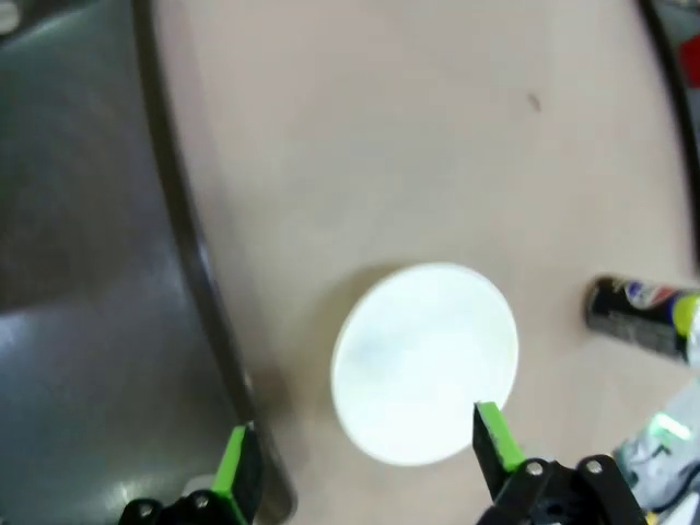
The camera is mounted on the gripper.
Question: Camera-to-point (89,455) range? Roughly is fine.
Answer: ~19 cm

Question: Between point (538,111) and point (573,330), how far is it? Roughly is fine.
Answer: ~20 cm

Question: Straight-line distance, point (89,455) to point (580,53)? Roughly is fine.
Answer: ~52 cm

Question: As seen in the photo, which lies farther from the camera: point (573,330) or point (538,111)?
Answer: Point (573,330)

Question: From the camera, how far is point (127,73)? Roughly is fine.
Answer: ~18 cm

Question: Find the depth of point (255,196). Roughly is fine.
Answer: ~22 cm

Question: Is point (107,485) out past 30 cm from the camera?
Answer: No

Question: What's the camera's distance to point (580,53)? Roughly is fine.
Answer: ~30 cm

